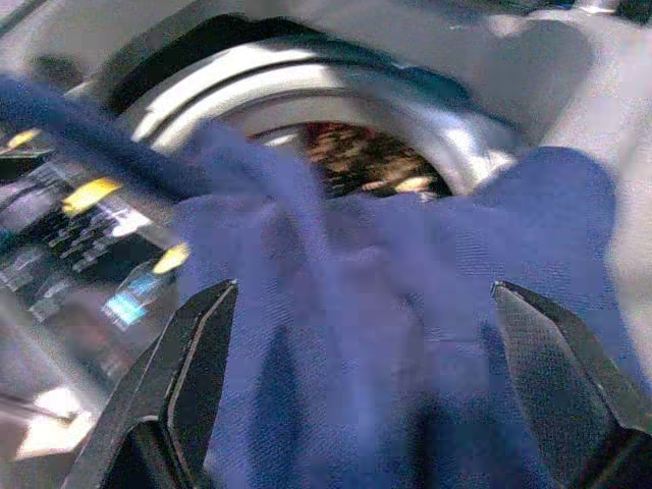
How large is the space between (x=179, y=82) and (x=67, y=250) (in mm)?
312

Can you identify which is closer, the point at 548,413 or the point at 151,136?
the point at 548,413

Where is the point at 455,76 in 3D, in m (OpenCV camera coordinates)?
(0.110, -0.139, 0.349)

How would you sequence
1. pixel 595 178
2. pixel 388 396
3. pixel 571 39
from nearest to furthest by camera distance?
pixel 388 396 → pixel 595 178 → pixel 571 39

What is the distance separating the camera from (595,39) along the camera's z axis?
0.23 meters

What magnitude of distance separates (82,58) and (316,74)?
0.807ft

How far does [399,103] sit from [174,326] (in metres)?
0.43

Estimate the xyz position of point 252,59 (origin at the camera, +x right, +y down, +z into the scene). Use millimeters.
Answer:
(-88, -215, 487)

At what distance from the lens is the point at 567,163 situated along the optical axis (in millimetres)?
176

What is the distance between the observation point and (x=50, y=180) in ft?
0.81

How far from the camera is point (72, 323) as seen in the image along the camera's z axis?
206 millimetres

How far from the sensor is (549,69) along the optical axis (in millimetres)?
262

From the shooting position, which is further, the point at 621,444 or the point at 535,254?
the point at 535,254

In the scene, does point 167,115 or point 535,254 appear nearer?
point 535,254

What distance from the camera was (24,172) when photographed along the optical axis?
25.0 cm

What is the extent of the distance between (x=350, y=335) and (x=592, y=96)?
181 mm

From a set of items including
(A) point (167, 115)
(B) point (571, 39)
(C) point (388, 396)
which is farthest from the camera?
(A) point (167, 115)

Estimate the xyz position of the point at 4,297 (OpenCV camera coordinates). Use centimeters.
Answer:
(-17.6, 3.1, 22.4)

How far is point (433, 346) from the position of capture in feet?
0.42

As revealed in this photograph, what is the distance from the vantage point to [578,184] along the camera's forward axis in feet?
0.55

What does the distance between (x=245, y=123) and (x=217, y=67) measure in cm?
7.4

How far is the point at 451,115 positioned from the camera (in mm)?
418

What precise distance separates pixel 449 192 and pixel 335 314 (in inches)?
14.42
